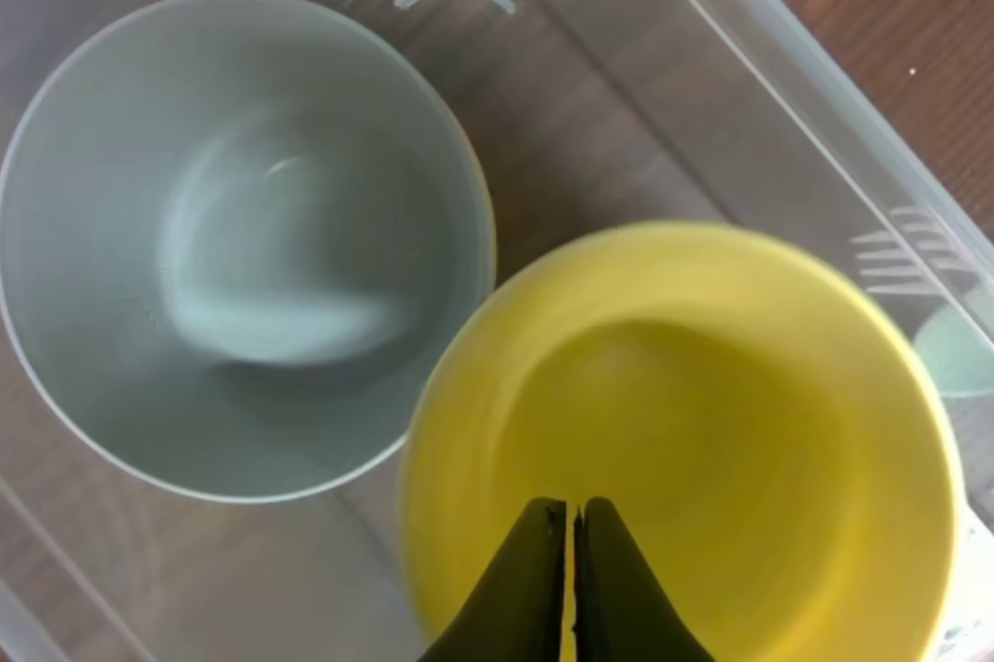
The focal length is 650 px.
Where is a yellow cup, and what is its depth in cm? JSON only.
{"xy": [677, 379], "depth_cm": 14.1}
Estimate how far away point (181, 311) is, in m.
0.197
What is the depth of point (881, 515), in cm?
11.8
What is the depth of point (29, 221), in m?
0.160
